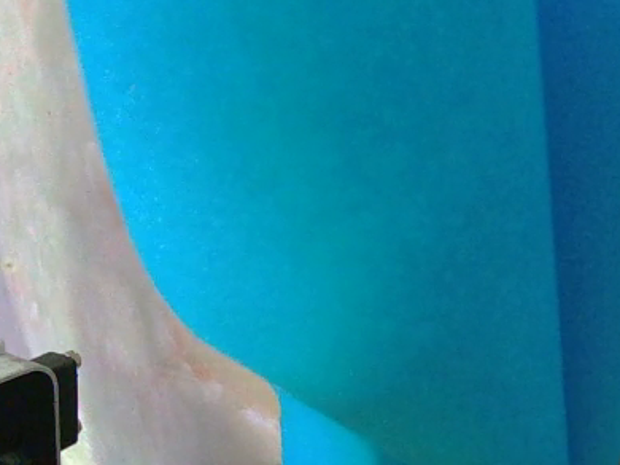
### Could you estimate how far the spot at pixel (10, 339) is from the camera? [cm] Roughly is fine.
44cm

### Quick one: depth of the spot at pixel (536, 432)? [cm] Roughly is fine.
6cm

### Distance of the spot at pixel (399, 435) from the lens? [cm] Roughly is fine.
8cm

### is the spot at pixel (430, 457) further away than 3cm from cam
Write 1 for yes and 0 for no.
1

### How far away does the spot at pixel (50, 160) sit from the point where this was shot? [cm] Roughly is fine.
22cm

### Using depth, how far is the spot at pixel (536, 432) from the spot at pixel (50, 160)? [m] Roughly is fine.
0.20m

